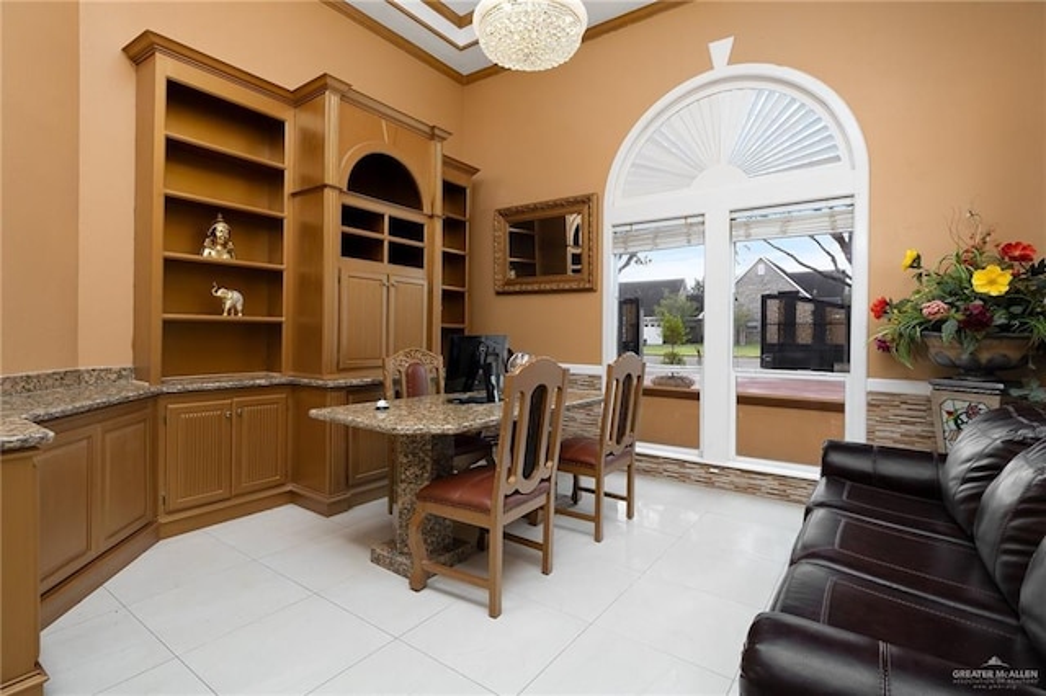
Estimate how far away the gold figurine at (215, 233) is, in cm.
326.8
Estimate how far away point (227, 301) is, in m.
3.318
